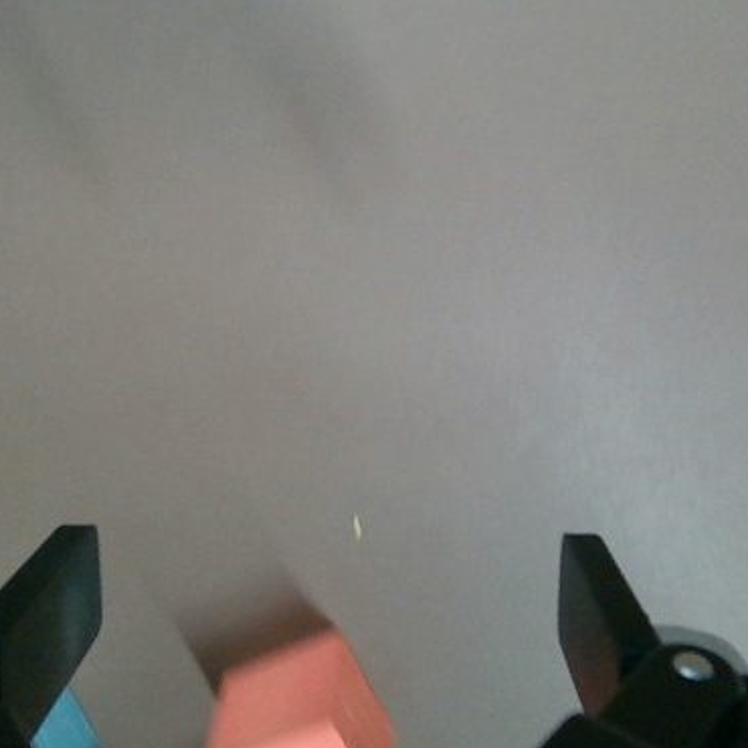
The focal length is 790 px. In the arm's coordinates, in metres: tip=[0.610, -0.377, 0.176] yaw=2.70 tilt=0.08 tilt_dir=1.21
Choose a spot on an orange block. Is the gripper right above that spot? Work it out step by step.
Orange block: pixel (330, 704)
Spot straight below the gripper: (354, 351)
Gap right in the picture ≈ -0.012 m
Gap up in the picture ≈ -0.138 m
Picture right, in the arm's axes = (cos(yaw), sin(yaw)) = (cos(2.70), sin(2.70)) = (-0.904, 0.427)
Picture up, in the arm's axes = (-sin(yaw), cos(yaw)) = (-0.427, -0.904)
Move = gap right · picture right + gap up · picture up = -0.012 · (-0.904, 0.427) + (-0.138) · (-0.427, -0.904) = (0.070, 0.120) m
Goal = tip + move = (0.610, -0.377) + (0.070, 0.120) = (0.680, -0.257) m
Distance to move = √(0.070² + 0.120²) = 0.139 m
Lined up (within 0.02 m)? 0.139 ≥ 0.02, so no
